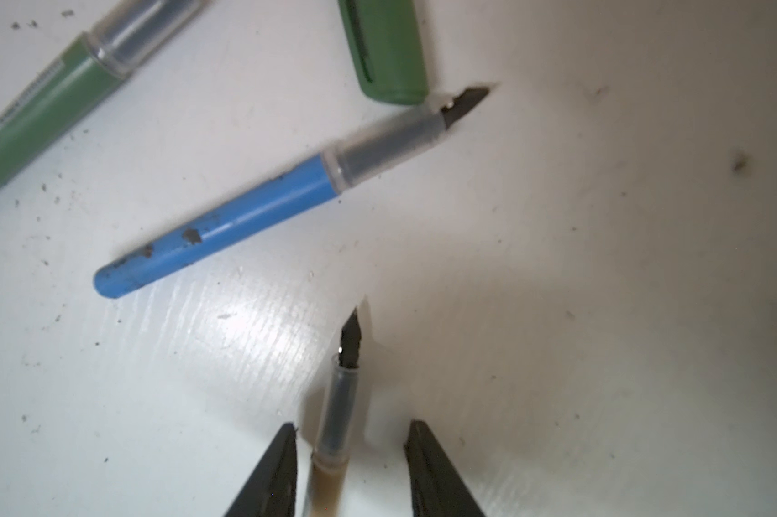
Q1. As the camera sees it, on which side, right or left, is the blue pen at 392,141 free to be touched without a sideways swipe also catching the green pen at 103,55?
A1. right

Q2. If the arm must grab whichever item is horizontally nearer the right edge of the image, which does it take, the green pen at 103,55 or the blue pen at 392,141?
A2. the blue pen

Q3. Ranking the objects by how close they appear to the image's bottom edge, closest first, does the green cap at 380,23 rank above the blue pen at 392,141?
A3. no

